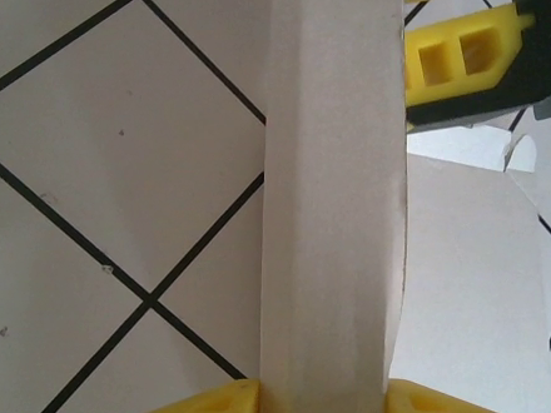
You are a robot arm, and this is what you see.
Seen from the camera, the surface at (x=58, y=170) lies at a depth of 8 inches.
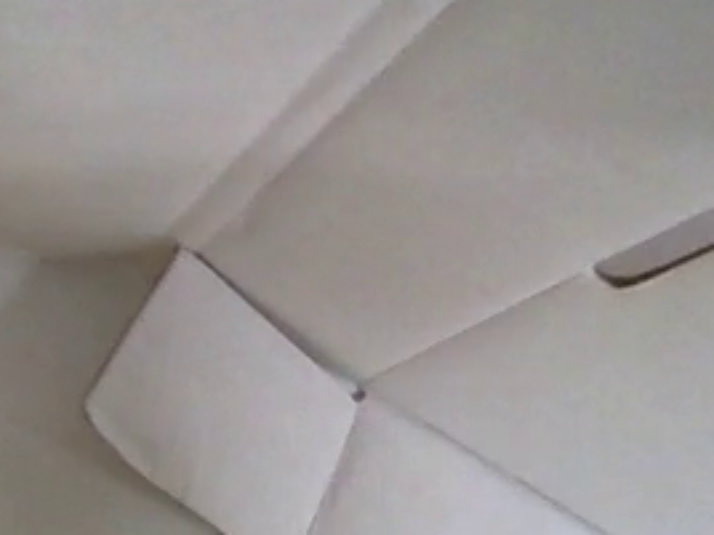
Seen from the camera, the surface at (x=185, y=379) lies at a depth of 5 inches.
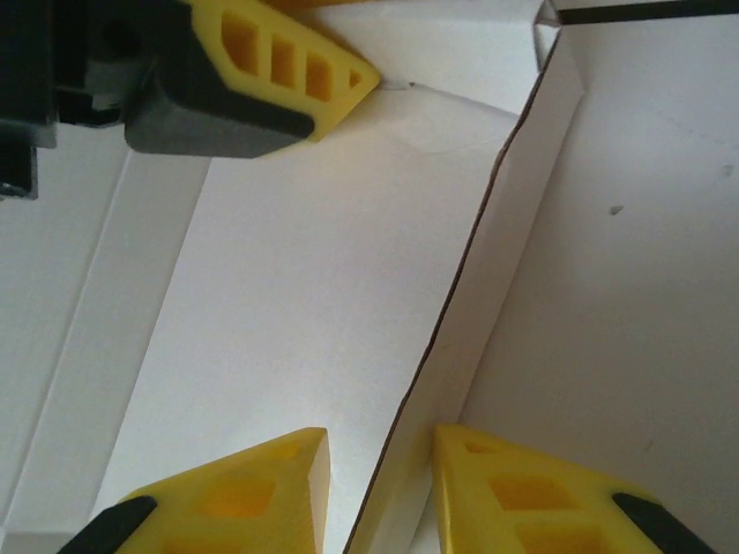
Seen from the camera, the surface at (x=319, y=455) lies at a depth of 3 inches.
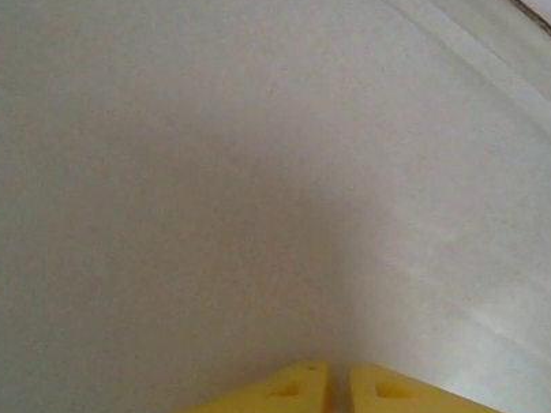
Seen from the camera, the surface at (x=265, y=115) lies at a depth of 4 inches.
